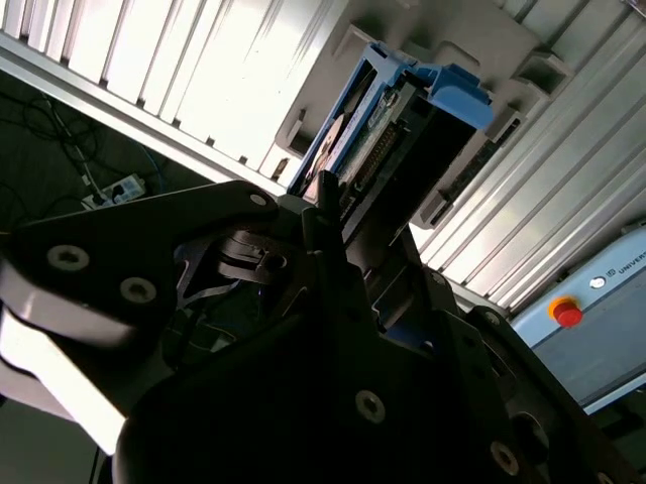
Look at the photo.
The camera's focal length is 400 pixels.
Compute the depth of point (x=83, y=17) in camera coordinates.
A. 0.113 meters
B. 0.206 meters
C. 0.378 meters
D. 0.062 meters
C. 0.378 meters
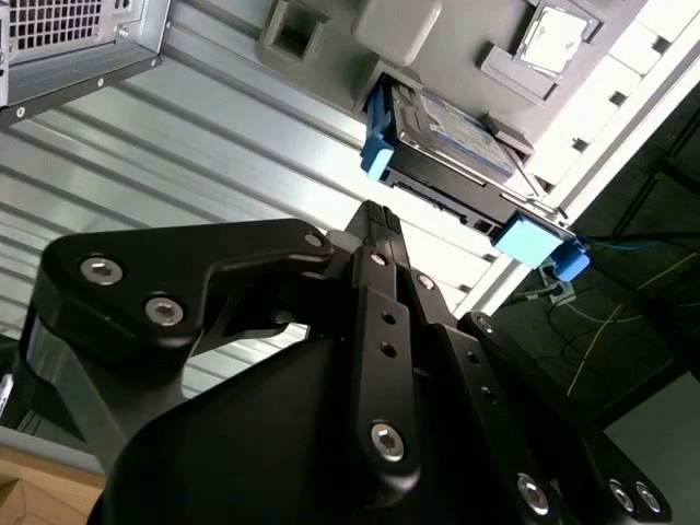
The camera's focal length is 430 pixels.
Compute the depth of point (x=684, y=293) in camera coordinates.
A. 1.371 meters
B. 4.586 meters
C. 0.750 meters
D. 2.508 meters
A. 1.371 meters
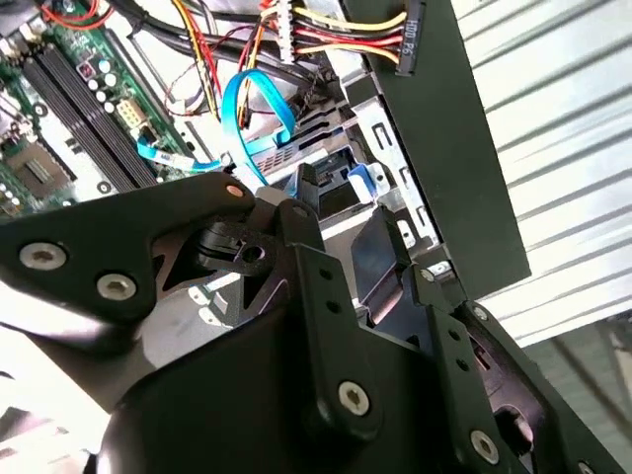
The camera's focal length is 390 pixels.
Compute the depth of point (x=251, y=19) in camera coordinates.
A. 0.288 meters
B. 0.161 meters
A. 0.288 meters
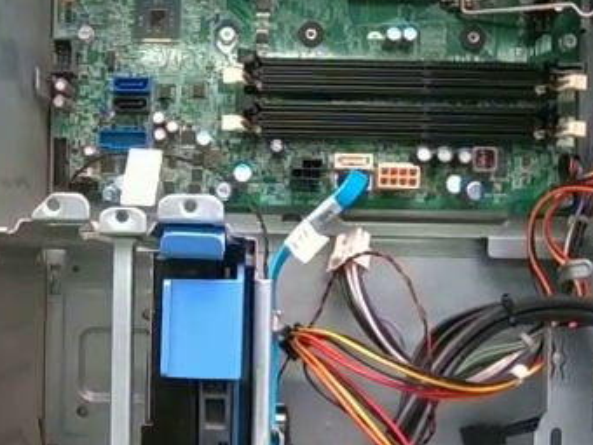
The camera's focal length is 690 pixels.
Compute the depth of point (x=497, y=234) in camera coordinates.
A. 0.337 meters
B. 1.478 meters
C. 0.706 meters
A. 0.337 meters
